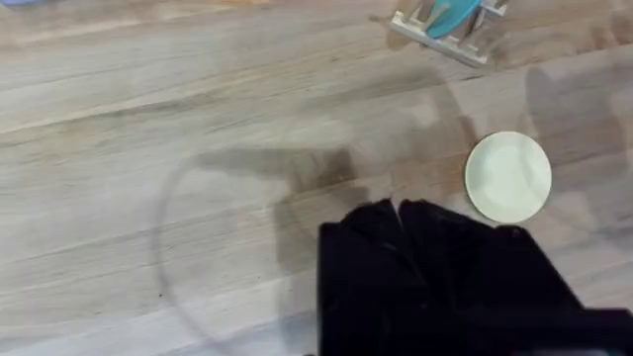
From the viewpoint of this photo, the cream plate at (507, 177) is 0.452 m away.
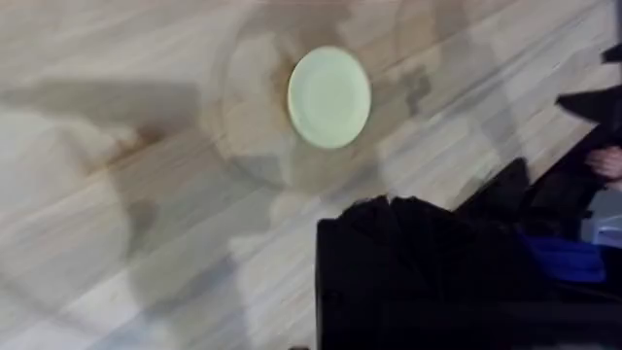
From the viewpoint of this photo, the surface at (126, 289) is 0.341 m away.
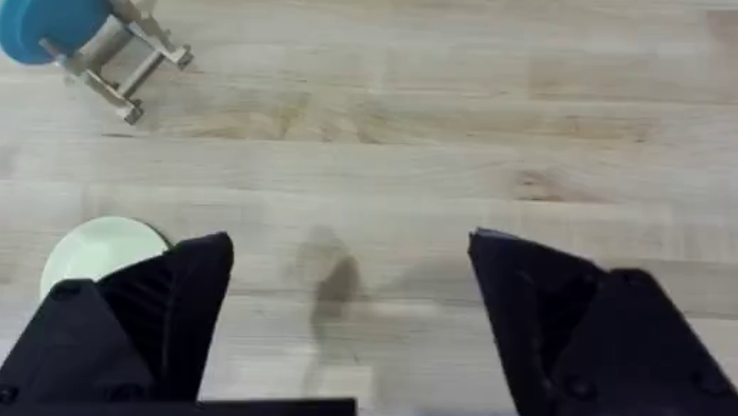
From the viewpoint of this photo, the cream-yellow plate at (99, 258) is 0.432 m away.
